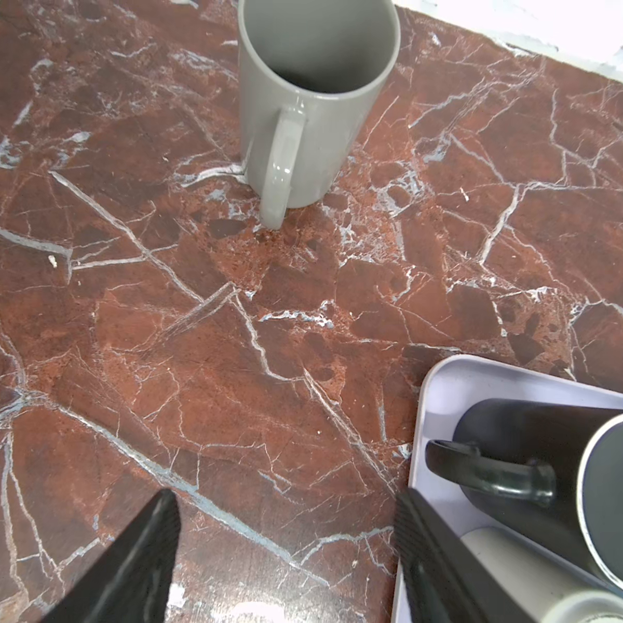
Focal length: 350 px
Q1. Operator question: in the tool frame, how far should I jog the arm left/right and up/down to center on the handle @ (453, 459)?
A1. 9.2 cm right; 6.6 cm down

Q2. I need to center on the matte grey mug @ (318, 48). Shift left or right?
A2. right

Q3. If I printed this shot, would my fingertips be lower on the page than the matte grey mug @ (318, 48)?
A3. yes

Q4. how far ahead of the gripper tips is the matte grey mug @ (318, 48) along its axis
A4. approx. 19.7 cm

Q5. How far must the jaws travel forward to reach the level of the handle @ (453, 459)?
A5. approx. 7.3 cm

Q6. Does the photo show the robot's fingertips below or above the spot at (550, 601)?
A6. above

